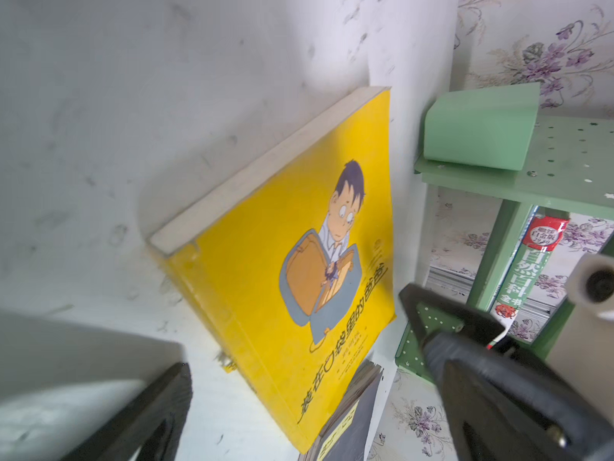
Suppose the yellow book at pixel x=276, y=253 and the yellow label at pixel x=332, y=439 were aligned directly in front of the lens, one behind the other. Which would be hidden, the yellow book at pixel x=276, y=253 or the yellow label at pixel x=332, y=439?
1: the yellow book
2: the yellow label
2
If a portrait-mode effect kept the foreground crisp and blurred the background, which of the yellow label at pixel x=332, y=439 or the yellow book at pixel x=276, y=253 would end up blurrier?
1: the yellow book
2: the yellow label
2
